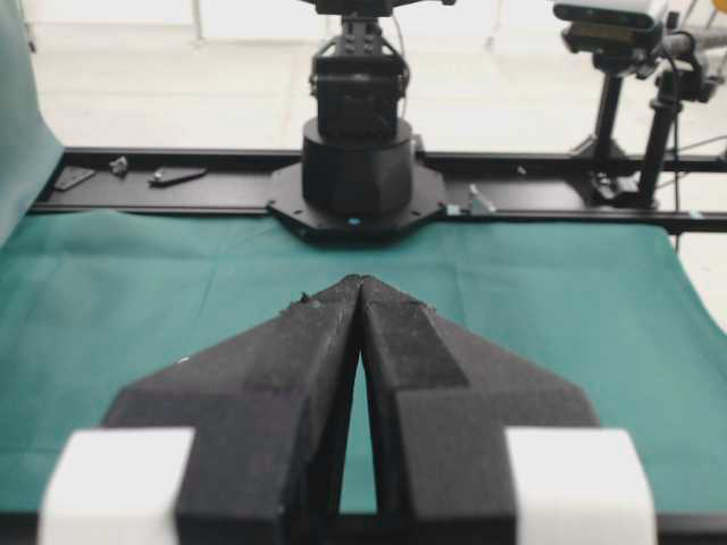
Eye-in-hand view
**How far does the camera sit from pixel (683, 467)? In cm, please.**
47 cm

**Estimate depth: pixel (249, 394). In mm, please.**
63 mm

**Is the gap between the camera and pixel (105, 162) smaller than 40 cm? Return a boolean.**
false

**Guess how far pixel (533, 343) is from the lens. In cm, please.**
56 cm

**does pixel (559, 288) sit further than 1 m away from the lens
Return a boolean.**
false

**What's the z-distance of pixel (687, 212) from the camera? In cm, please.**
75 cm

